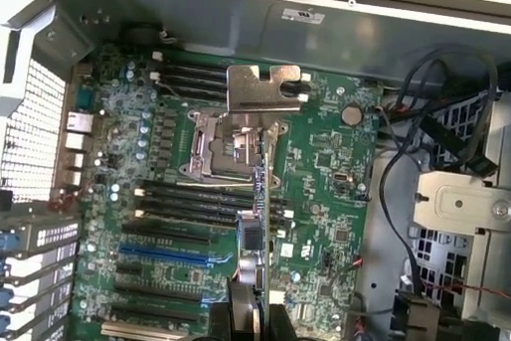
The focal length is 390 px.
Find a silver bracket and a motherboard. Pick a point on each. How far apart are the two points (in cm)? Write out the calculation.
Silver bracket: at (454, 203), depth ≈ 31.8 cm
Motherboard: at (165, 188), depth ≈ 39.4 cm
Gap across the image ≈ 24.7 cm
Depth gap = 39.4 - 31.8 = 7.6 cm
Straight-line distance = √(gap across the image² + depth gap²) = √(24.7² + 7.6²) = 25.8 cm
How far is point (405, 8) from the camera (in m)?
0.249
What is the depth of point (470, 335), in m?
0.321
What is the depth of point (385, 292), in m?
0.411
